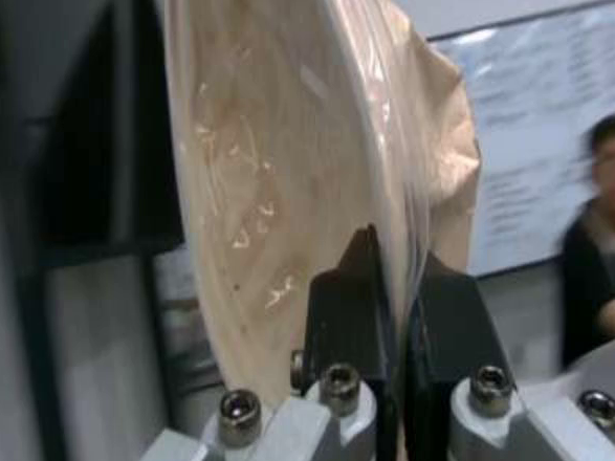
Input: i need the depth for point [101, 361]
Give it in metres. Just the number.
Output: 0.683
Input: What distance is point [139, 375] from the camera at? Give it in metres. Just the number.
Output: 0.746
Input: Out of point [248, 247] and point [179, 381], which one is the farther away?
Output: point [179, 381]
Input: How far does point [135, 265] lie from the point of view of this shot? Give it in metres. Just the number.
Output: 0.779
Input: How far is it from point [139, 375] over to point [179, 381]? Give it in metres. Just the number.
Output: 0.093
